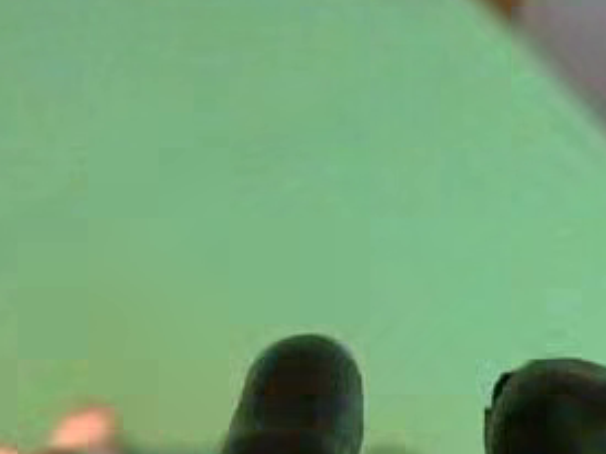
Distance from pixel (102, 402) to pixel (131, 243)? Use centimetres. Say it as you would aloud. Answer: Four centimetres
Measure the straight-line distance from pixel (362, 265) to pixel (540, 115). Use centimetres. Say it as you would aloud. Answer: Seven centimetres
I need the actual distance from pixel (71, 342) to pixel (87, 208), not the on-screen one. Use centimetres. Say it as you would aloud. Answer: Four centimetres
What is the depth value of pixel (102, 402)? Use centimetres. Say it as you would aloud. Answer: Seventeen centimetres
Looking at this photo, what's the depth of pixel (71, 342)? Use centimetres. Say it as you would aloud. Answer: Eighteen centimetres
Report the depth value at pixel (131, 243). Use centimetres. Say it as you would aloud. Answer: Twenty centimetres
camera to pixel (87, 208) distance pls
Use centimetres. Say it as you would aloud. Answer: Twenty-one centimetres
